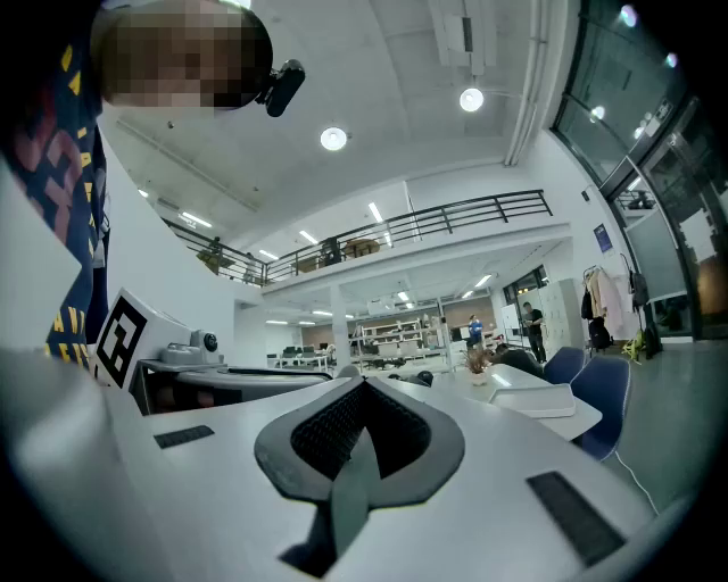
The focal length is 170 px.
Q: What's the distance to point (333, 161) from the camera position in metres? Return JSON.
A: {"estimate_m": 3.99}
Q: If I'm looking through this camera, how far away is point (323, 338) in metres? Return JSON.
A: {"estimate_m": 8.07}
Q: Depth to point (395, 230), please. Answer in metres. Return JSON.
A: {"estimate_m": 4.04}
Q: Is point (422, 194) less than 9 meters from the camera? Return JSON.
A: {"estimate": true}
